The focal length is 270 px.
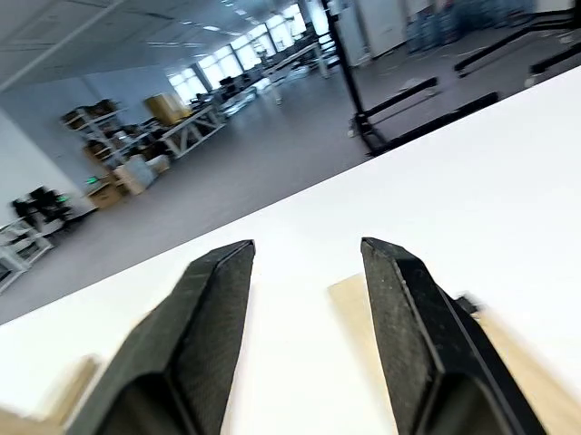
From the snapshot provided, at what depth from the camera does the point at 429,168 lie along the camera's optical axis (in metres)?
0.343

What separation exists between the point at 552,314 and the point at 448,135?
0.936ft

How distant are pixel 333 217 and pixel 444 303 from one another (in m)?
0.298

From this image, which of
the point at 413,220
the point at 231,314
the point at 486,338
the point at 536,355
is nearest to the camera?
the point at 486,338

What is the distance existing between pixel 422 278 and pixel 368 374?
15.6cm

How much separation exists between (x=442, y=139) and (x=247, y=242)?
379 mm

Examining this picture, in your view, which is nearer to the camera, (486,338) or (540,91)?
(486,338)

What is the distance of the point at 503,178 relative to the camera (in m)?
0.274

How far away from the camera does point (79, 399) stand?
12.53 inches

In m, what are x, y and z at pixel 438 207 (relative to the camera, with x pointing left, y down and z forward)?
(-0.143, -0.024, 0.285)

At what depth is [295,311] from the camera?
0.267 m

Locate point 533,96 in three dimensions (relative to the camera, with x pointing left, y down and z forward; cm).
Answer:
(-30.7, -17.7, 35.7)

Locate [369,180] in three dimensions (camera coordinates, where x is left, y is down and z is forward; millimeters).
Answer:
(-99, -70, 384)

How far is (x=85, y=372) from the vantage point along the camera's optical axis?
0.343m

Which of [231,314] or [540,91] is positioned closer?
[231,314]

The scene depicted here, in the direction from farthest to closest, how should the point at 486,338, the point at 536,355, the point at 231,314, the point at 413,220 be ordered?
the point at 413,220
the point at 536,355
the point at 231,314
the point at 486,338

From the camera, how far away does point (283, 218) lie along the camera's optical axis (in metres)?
0.413

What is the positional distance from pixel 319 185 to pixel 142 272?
13.89 inches

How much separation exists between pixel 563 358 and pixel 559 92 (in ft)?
1.174

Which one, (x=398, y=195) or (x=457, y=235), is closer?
(x=457, y=235)

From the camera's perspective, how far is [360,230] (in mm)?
314

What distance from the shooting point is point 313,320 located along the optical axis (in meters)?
0.250

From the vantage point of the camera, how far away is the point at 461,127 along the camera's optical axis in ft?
1.250
